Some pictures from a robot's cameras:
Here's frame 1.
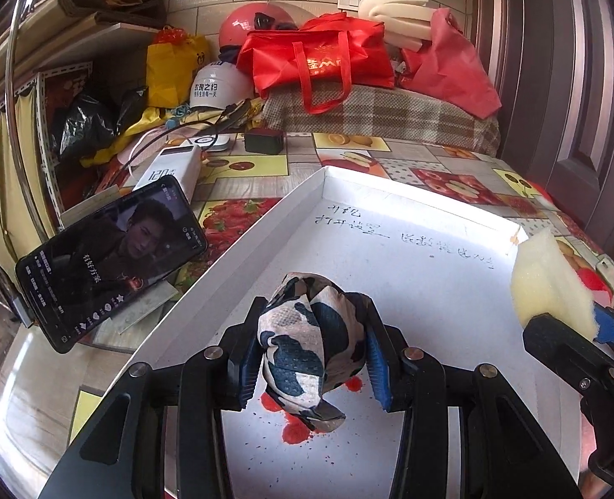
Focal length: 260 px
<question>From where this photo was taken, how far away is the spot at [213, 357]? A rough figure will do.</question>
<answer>approximately 74 mm</answer>
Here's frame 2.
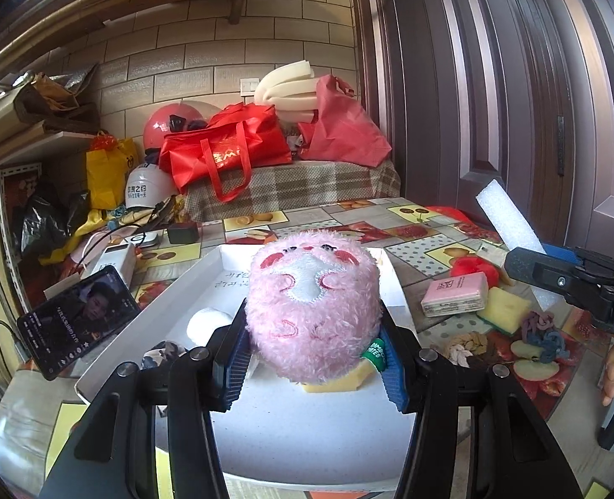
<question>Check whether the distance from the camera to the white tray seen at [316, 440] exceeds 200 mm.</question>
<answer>no</answer>
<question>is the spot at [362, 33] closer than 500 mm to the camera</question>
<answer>no</answer>
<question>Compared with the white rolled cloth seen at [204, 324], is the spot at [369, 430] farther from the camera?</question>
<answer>no</answer>
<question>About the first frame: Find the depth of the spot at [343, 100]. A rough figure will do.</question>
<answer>approximately 552 mm</answer>
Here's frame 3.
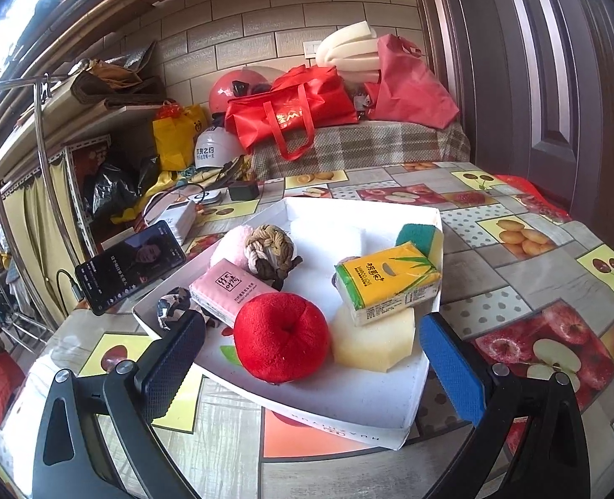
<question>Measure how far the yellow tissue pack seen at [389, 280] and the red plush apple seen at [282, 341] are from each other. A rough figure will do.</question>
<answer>approximately 86 mm</answer>
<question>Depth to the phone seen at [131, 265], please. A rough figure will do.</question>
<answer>approximately 290 mm</answer>
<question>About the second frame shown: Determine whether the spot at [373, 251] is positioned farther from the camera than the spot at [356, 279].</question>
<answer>yes</answer>
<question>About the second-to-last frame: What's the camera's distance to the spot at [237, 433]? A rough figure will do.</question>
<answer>approximately 146 mm</answer>
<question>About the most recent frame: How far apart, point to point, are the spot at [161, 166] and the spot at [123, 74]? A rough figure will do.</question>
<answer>approximately 446 mm</answer>
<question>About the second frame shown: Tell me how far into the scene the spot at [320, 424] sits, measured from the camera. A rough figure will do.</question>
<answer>approximately 155 mm</answer>
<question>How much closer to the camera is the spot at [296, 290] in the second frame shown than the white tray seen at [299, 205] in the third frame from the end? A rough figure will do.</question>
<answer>152 mm</answer>
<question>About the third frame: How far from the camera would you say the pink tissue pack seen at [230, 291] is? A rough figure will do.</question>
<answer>approximately 214 mm</answer>
